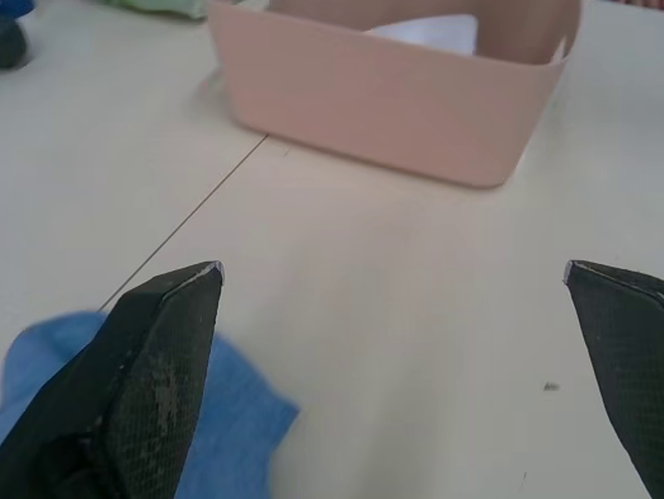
> In this picture, how far from the camera is the blue socks at x=230, y=419? Roughly is fine. Tell me briefly.
About 209mm.
> How far is the spot at x=192, y=417 to the blue socks at x=230, y=419? Roughly is fine. Answer in a sentence.
It comes to 134mm.
> Taking depth into account, what's the distance between the spot at x=276, y=480 and the spot at x=337, y=163? Roughly is fine. Tell me briefly.
Straight line: 215mm.
> Is the spot at x=230, y=437 more distant from the camera than 400mm?
No
